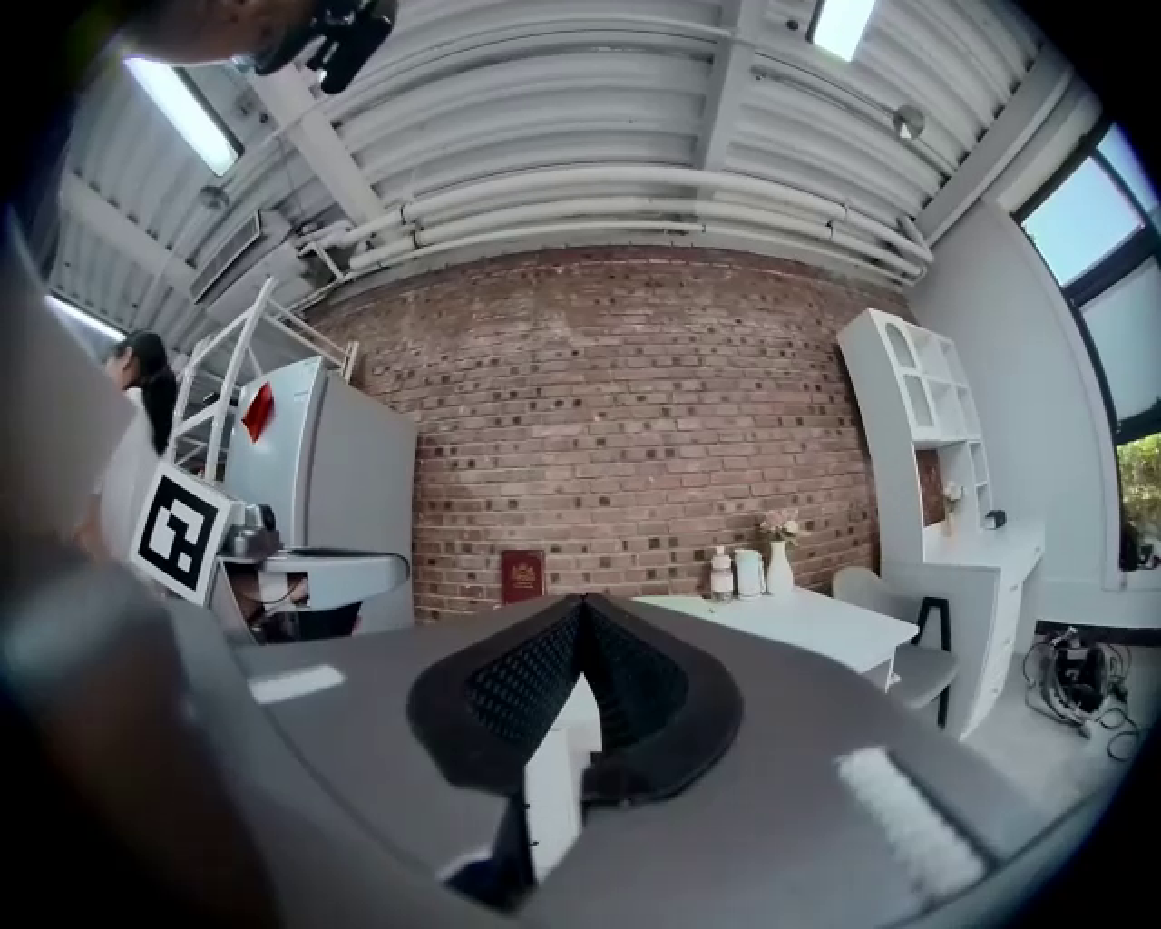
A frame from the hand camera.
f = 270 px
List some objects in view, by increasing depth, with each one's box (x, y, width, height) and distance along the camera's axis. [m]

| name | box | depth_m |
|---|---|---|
| white vase | [766, 541, 29, 56] | 0.829 |
| white bottle | [711, 546, 24, 56] | 0.854 |
| dark red book | [502, 550, 44, 54] | 0.958 |

